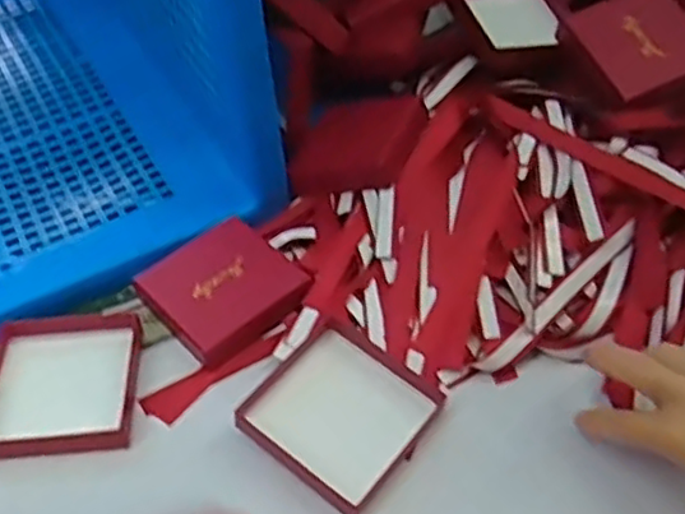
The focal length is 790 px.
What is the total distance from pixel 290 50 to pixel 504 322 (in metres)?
0.25

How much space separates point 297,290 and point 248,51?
16.2 centimetres

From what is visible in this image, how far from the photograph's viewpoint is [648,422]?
420mm

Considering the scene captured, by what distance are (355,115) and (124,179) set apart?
0.19 metres

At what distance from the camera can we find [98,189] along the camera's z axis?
2.088ft

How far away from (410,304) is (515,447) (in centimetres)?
11.8

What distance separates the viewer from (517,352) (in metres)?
0.51

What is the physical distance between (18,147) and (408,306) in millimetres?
377

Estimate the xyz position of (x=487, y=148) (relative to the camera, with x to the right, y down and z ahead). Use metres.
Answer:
(0.105, -0.078, 0.571)

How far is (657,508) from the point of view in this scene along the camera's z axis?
43.7cm

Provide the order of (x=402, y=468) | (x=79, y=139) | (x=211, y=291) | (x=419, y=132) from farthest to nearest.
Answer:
(x=79, y=139) → (x=419, y=132) → (x=211, y=291) → (x=402, y=468)

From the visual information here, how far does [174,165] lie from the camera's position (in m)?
0.64

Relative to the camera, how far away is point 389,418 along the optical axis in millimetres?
468

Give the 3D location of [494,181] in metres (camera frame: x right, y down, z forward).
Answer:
(0.108, -0.054, 0.563)

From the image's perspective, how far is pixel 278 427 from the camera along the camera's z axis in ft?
1.49

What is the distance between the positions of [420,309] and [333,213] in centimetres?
10.1

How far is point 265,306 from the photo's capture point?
52.7 centimetres

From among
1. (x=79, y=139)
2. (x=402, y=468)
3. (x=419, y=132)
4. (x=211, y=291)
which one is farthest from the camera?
(x=79, y=139)

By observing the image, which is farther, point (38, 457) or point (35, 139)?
point (35, 139)

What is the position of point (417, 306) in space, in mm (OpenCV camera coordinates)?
(51, 34, 534)

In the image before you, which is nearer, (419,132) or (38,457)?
(38,457)

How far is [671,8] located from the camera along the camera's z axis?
599mm

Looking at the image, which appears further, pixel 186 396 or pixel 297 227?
pixel 297 227
